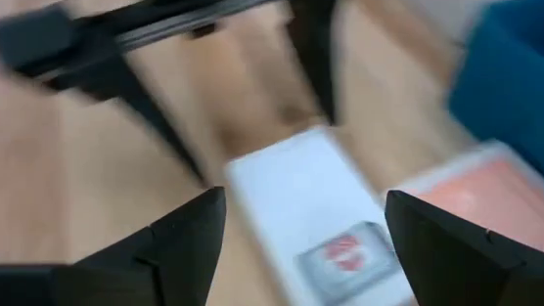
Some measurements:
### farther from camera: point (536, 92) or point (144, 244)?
point (536, 92)

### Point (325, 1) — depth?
around 15.8 cm

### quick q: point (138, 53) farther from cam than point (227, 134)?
yes

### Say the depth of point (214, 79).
around 23.3 cm

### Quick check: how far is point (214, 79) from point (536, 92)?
around 19.5 cm

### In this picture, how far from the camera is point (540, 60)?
around 15.6 cm

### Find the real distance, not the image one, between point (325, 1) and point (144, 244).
around 14.3 cm

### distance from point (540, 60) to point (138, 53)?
around 25.8 cm

